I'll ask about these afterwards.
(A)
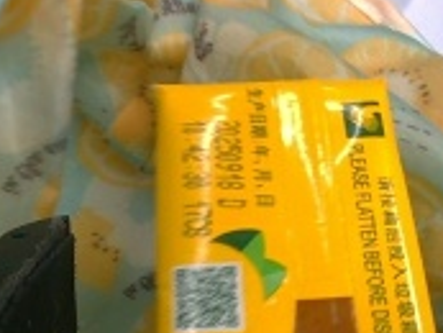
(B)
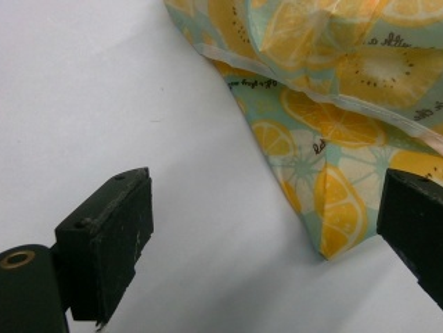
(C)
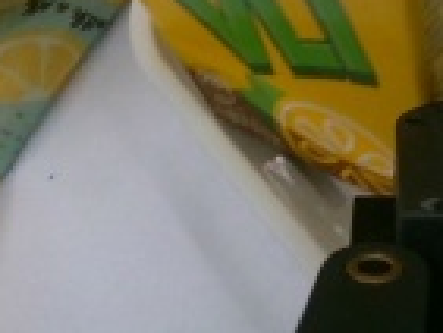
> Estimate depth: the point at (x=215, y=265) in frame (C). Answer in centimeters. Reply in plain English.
Roughly 16.3 centimetres from the viewpoint.
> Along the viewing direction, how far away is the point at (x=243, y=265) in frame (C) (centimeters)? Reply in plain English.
It's about 16.1 centimetres away.
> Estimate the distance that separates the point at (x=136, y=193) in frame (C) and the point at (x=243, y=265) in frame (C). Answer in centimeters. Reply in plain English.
It's about 3.4 centimetres.
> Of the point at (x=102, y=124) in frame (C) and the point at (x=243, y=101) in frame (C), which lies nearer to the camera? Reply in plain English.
The point at (x=243, y=101) in frame (C) is closest.
